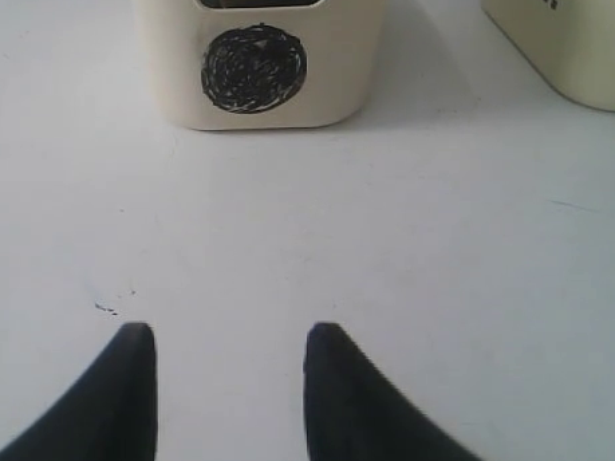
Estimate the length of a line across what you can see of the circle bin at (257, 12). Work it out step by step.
Physical span ≈ 15.4 cm
Edges: (135, 16), (382, 16)
Apparent span = 382 − 135 = 247 px
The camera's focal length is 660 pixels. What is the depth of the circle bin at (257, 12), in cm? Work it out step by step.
Depth = focal length × physical span ÷ apparent span = 660 × 15.4 ÷ 247 = 41.1 cm
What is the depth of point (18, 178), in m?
0.426
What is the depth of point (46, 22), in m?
0.618
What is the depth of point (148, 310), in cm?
33.3
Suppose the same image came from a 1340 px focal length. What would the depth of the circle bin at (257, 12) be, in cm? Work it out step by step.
Depth = focal length × physical span ÷ apparent span = 1340 × 15.4 ÷ 247 = 83.5 cm
